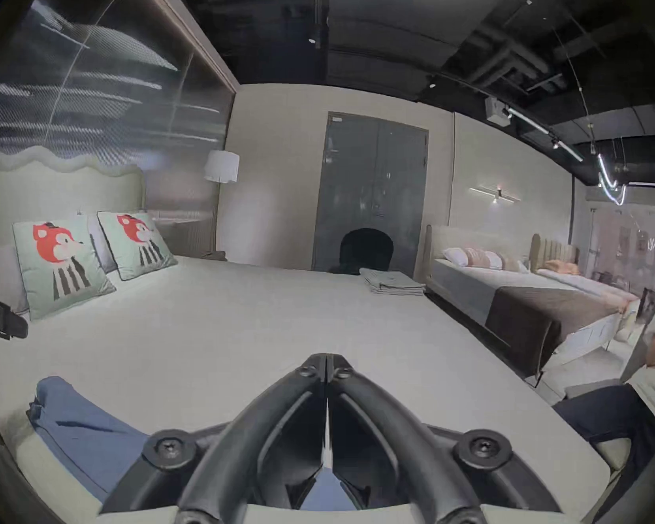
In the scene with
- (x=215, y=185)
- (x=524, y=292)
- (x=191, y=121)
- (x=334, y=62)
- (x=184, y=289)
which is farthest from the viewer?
(x=215, y=185)

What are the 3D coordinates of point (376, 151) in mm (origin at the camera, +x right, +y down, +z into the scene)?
(654, -1474, 2731)

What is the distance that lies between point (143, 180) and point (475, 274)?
10.006 feet

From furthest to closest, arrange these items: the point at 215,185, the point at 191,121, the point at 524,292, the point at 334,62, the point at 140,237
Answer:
the point at 215,185
the point at 334,62
the point at 191,121
the point at 524,292
the point at 140,237

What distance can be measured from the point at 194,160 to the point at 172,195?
1.781 ft

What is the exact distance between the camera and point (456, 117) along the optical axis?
2.591m

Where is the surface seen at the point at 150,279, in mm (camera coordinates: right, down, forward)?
(-836, 85, 846)

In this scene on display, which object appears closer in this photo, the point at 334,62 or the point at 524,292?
the point at 524,292

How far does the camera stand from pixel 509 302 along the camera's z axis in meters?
1.304

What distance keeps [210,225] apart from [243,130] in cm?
138.1

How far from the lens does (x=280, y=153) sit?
270.1 cm

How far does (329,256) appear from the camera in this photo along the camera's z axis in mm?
2991

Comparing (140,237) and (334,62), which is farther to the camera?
(334,62)

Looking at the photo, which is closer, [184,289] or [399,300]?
[184,289]

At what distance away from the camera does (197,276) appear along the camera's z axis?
1004 mm

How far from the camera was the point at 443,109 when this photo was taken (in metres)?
2.595

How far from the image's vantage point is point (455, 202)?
2.851 meters

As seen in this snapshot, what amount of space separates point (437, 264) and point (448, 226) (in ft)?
2.026

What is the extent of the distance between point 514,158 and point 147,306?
4752 millimetres

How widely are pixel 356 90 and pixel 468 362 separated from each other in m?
3.372

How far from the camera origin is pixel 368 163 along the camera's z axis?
2.760 metres

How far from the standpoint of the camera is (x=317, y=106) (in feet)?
8.483

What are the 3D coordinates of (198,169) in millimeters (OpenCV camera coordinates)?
(-1484, -1046, 2158)
